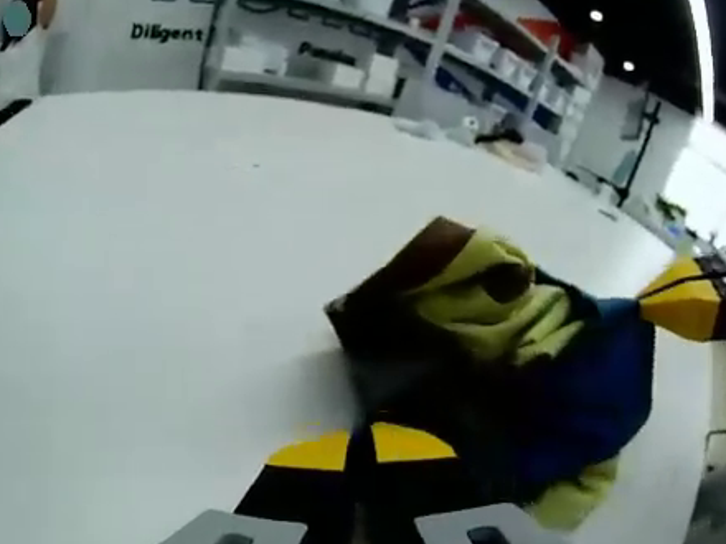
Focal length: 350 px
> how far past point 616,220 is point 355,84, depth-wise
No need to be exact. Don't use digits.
one hundred thirteen centimetres
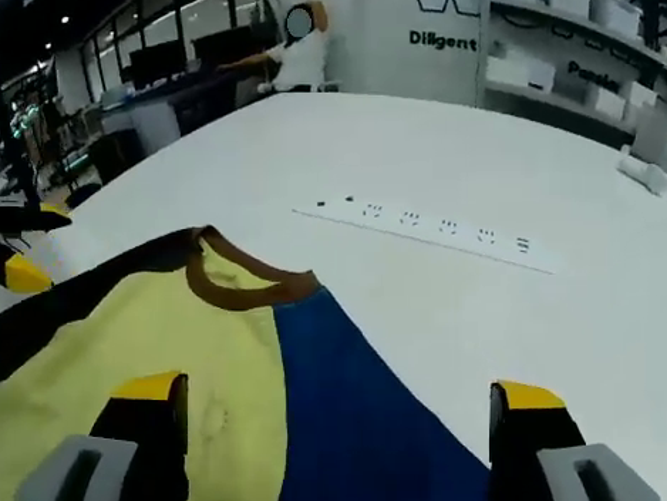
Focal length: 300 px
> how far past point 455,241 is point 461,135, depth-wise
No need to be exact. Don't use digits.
twenty-three centimetres
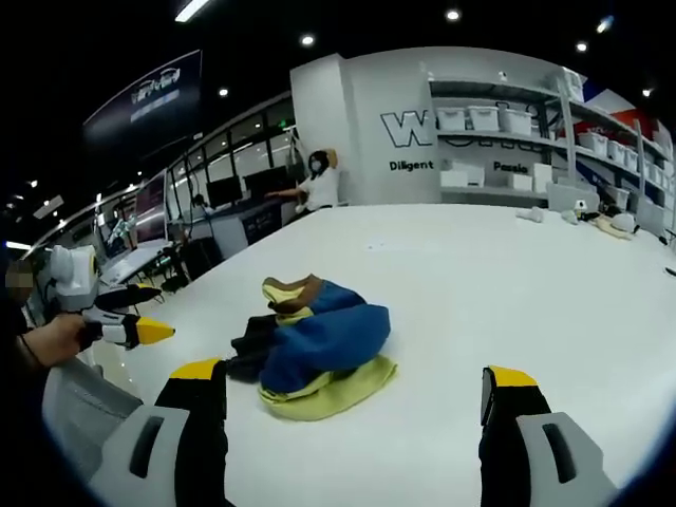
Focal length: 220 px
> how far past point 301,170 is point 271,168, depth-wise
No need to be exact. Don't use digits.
ninety-eight centimetres
